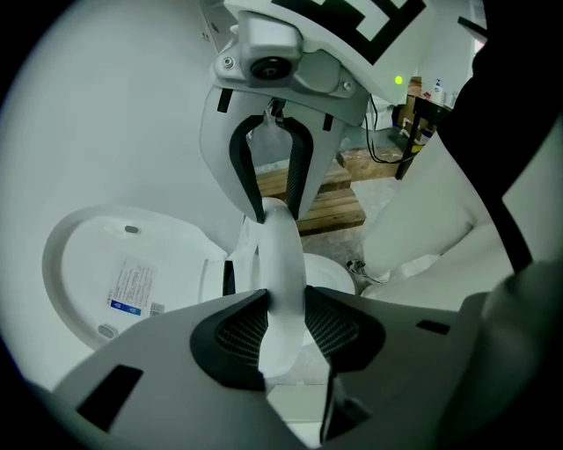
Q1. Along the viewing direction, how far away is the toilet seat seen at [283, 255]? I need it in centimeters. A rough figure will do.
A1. About 10 centimeters

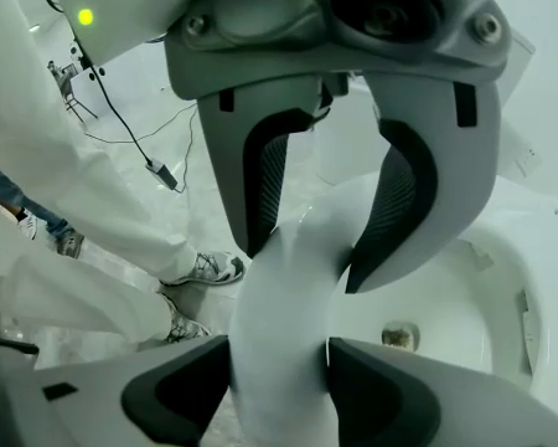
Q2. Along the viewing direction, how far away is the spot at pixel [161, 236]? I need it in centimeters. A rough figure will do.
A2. About 37 centimeters

